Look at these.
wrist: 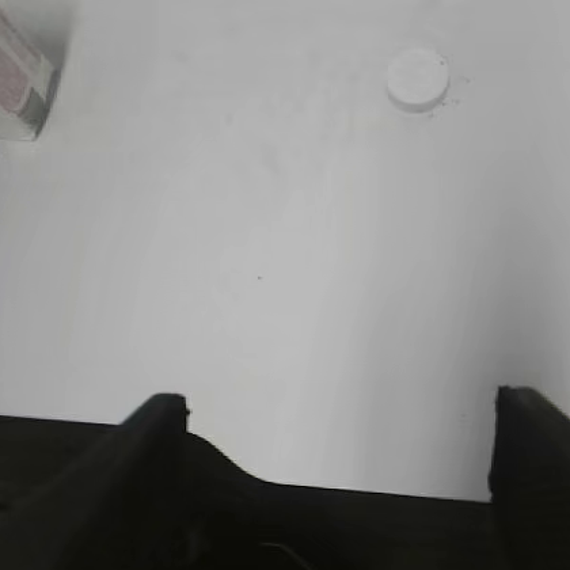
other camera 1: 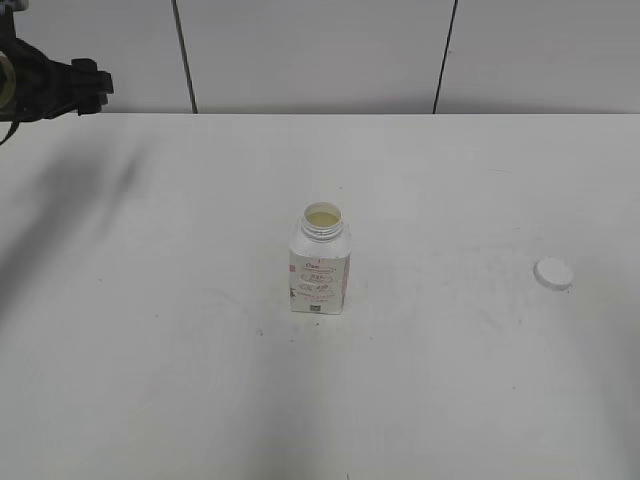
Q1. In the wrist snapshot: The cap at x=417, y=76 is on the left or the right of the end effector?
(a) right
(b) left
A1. (a)

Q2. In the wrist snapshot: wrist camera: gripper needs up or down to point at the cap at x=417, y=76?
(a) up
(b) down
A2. (a)

